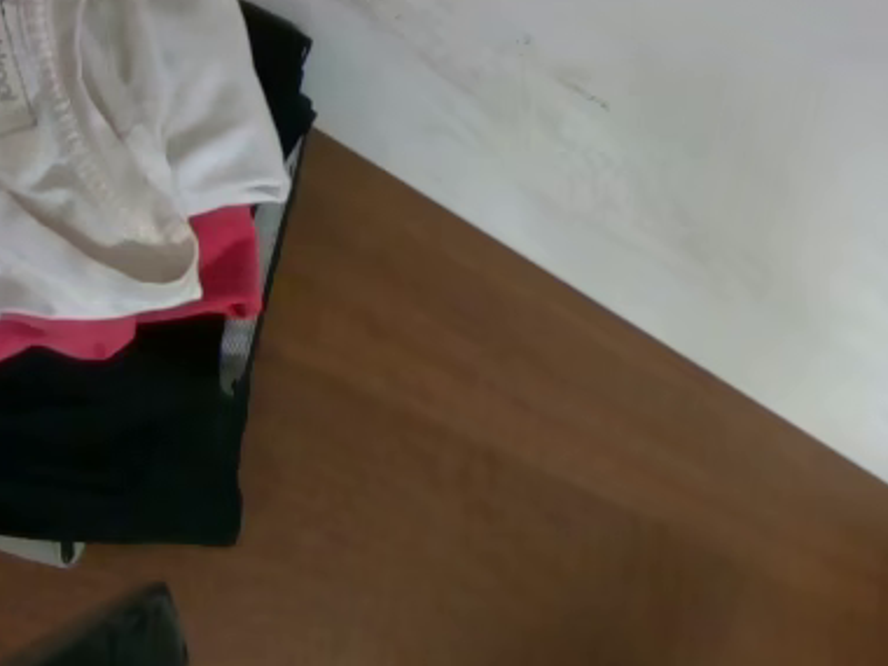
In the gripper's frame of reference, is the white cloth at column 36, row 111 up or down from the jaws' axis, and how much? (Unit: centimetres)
Up by 2.9cm.
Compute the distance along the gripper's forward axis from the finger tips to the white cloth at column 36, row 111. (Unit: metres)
Around 0.225m.
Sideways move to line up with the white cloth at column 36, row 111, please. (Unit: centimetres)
Left by 19.8cm.
